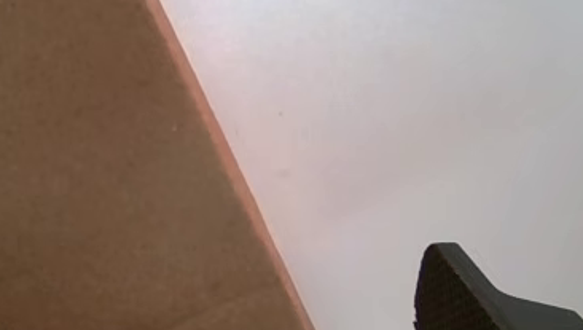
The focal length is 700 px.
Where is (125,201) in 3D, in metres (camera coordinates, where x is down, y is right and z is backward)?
(0.006, -0.029, -0.117)

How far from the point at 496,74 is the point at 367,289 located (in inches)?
5.02

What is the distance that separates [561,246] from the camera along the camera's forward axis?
40.6 centimetres

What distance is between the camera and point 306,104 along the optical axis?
0.348 m

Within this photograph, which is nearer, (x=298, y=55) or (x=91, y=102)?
(x=91, y=102)

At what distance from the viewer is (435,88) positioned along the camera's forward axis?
357mm

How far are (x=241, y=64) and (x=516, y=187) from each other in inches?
6.27

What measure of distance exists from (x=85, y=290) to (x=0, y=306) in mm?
17

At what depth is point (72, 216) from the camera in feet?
0.380

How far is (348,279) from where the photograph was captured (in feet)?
1.265

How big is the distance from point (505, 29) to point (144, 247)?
0.275m

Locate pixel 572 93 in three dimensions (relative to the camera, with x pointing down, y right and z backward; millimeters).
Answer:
(-34, 134, -373)

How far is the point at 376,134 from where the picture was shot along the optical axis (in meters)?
0.360

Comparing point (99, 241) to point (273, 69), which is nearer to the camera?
point (99, 241)

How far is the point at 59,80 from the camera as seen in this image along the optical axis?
0.108 meters

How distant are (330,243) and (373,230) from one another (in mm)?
23

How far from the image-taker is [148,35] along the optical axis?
0.107 metres

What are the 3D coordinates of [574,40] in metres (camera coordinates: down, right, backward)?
(-0.057, 0.130, -0.363)

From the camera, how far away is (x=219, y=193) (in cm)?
11.8

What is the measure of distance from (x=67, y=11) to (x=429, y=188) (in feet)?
0.960
